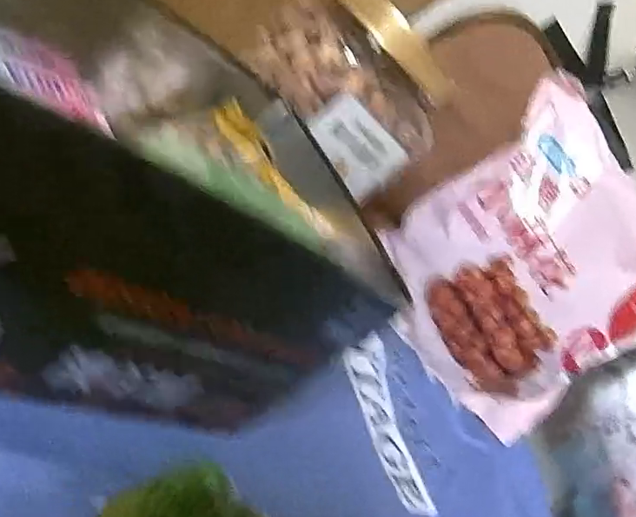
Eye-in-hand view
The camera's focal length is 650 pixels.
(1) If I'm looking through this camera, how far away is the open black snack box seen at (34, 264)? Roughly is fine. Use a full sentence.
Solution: The open black snack box seen at (34, 264) lies at roughly 12 cm from the camera.
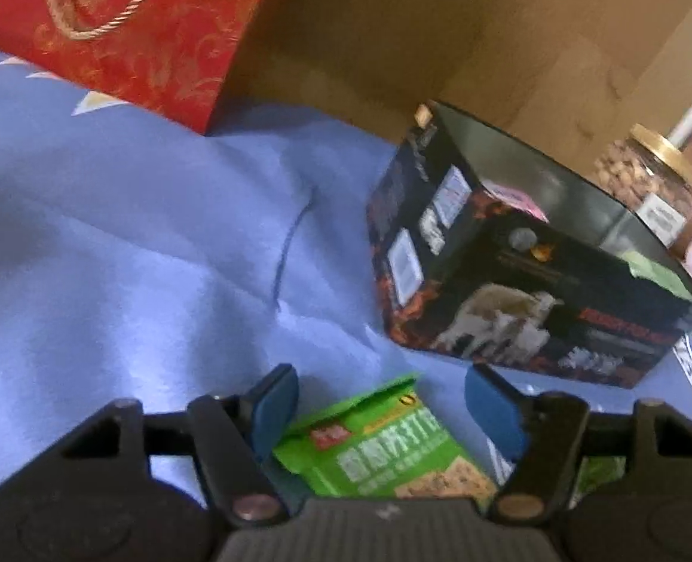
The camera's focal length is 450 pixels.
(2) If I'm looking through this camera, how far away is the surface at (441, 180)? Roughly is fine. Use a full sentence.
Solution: The surface at (441, 180) lies at roughly 19 cm from the camera.
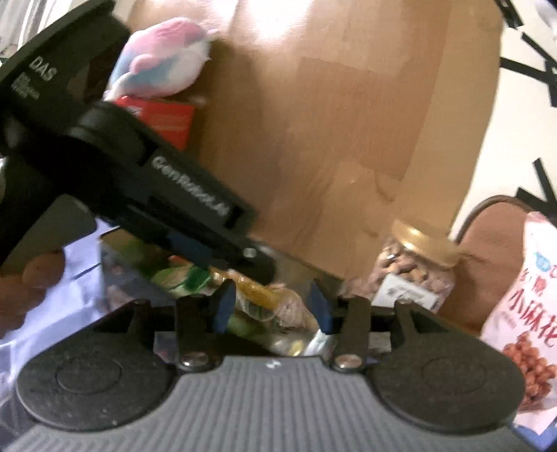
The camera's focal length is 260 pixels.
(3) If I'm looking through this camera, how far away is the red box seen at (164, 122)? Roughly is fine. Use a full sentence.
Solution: The red box seen at (164, 122) lies at roughly 33 cm from the camera.
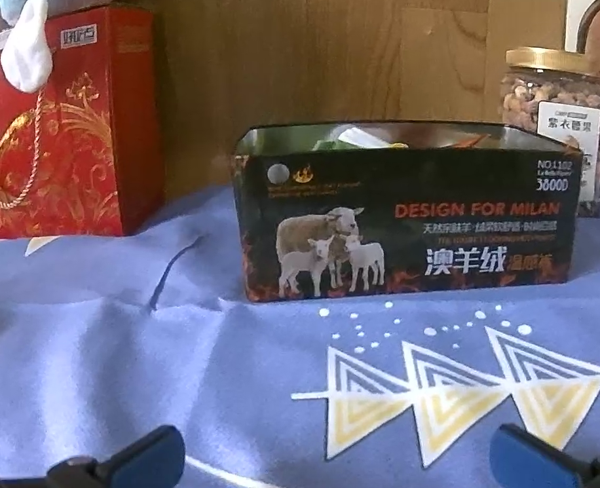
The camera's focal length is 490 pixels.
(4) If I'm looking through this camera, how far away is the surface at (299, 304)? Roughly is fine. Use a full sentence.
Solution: The surface at (299, 304) lies at roughly 26 cm from the camera.
